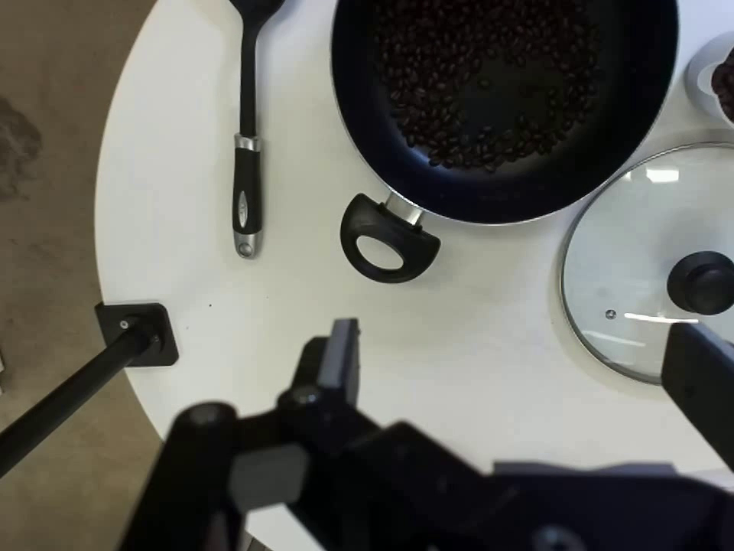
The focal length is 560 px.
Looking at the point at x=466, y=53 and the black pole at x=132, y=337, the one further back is the black pole at x=132, y=337.
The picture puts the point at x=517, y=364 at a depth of six hundred three millimetres.
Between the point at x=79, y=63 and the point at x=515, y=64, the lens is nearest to the point at x=515, y=64.
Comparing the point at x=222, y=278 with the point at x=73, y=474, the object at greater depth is the point at x=73, y=474.
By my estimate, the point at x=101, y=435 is one thousand eight hundred thirty-seven millimetres from the camera.
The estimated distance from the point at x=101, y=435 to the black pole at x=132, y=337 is one thousand three hundred seventy-three millimetres.
